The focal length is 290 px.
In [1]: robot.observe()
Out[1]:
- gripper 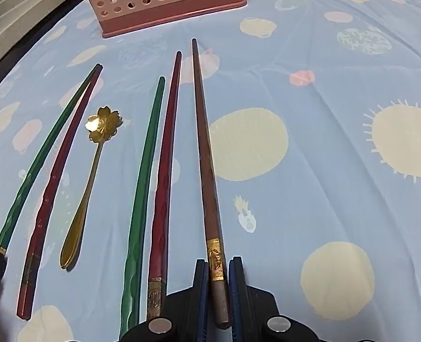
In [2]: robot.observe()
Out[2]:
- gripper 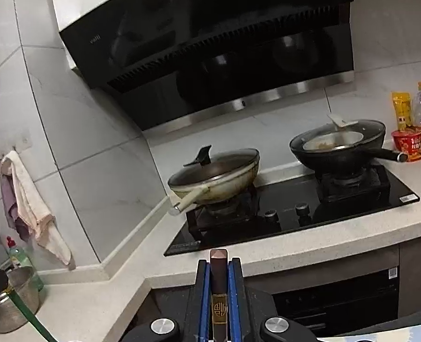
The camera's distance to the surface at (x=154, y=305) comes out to 75.8cm.
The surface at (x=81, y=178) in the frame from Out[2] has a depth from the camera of 82.5cm.
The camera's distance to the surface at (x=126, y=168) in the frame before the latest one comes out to 17.4cm.
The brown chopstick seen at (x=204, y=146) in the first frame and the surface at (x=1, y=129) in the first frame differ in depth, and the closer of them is the brown chopstick seen at (x=204, y=146) in the first frame.
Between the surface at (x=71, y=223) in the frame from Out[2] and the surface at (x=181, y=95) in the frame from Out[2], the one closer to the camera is the surface at (x=71, y=223) in the frame from Out[2].
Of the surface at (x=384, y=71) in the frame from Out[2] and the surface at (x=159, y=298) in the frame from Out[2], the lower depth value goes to the surface at (x=159, y=298) in the frame from Out[2].
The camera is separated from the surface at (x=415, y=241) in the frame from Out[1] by 10.9cm.
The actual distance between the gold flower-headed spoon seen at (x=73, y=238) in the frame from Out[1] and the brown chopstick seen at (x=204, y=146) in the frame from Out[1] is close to 9.3cm.
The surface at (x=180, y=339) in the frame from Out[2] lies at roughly 7.3cm from the camera.
